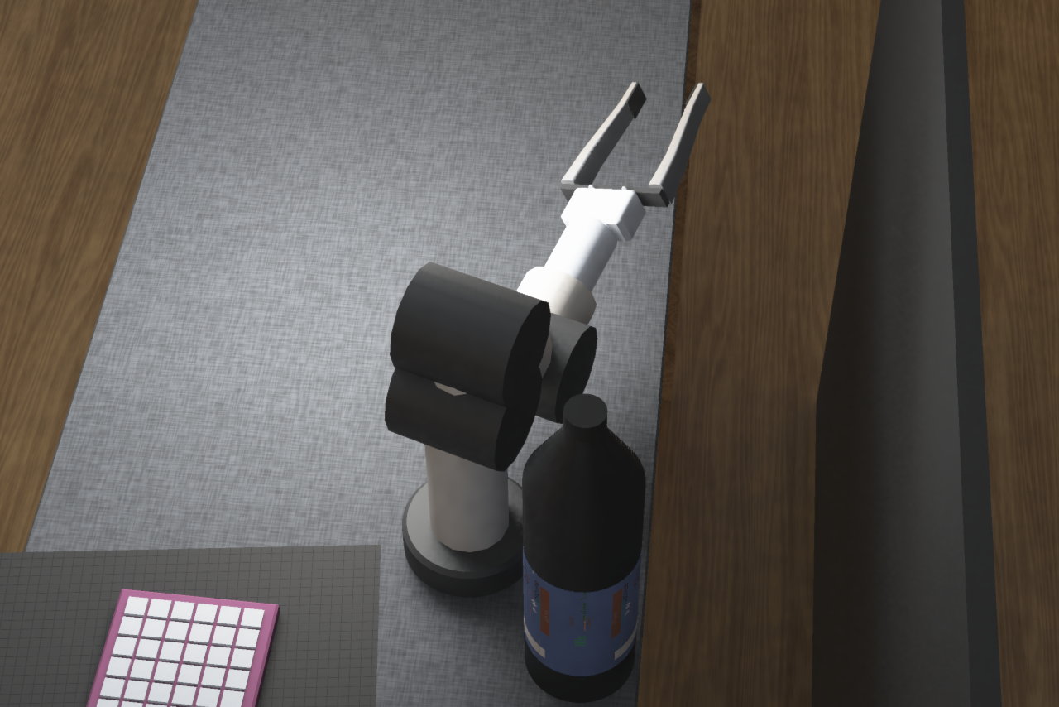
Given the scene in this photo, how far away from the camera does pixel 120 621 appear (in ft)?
5.380

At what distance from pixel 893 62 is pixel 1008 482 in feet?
2.912

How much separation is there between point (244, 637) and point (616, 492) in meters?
0.373

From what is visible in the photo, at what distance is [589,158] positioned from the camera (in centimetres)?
179.8

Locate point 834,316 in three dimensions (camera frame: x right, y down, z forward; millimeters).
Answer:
(405, -49, 2723)

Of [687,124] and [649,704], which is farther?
[649,704]

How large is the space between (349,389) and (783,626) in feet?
3.508

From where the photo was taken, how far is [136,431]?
1.782m

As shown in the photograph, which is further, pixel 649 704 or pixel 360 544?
pixel 649 704

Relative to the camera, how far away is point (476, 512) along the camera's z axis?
63.67 inches

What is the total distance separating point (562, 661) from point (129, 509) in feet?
1.349

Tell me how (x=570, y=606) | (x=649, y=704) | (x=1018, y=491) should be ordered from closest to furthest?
(x=570, y=606), (x=649, y=704), (x=1018, y=491)

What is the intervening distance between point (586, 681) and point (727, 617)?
45.44 inches

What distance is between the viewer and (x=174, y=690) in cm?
159.9

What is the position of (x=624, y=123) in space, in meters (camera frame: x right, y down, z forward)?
(0.084, -0.205, 1.828)

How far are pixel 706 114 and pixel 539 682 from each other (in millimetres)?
1863

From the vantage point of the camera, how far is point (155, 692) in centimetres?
159.4

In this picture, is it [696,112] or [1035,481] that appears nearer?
[696,112]

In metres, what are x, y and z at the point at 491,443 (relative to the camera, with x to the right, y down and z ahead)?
(-0.028, 0.066, 1.512)

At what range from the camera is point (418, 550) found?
1657mm

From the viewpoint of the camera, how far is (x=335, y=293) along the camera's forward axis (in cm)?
188.5

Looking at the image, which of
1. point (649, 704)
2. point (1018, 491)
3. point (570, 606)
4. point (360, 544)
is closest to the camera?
point (570, 606)

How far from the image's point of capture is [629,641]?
1.574 metres
